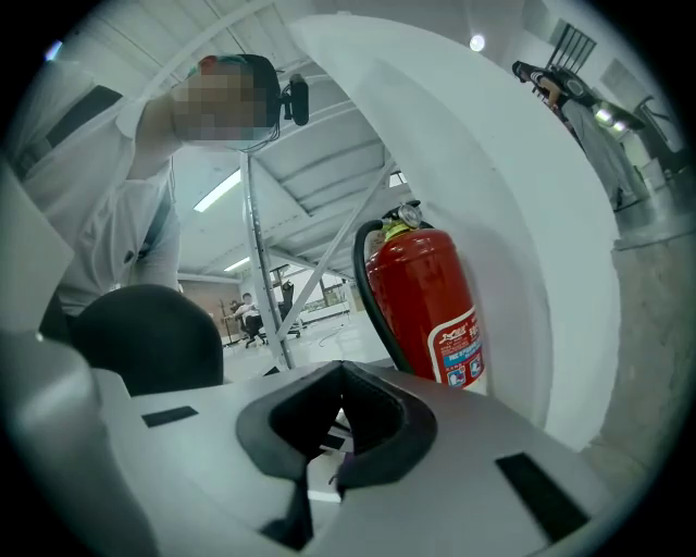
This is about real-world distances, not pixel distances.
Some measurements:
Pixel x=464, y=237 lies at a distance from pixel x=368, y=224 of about 136 mm.
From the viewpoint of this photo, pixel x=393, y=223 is 215 mm away.
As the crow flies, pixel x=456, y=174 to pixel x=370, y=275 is 169 mm.
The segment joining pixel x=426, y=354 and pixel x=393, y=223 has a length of 170 mm.
